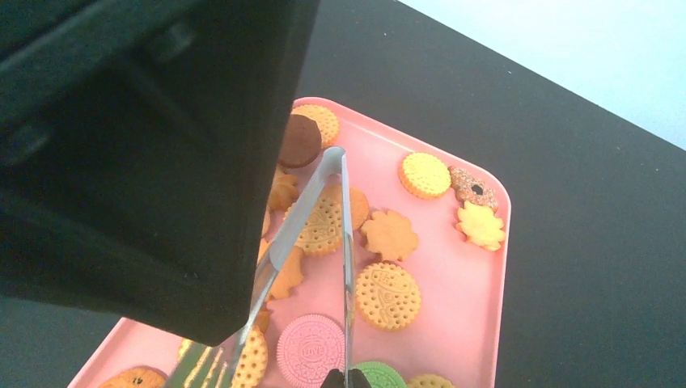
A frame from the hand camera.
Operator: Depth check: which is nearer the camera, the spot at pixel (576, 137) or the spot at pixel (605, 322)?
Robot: the spot at pixel (605, 322)
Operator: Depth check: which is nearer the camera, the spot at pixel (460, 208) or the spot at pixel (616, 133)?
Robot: the spot at pixel (460, 208)
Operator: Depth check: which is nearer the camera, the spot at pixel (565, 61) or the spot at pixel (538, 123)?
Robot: the spot at pixel (538, 123)
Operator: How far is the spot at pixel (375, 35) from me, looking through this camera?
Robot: 444 mm
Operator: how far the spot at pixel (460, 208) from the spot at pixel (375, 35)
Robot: 269 mm
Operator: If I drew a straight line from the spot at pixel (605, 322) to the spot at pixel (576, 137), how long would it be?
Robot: 231 mm
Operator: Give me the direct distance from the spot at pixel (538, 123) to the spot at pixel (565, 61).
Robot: 155 mm
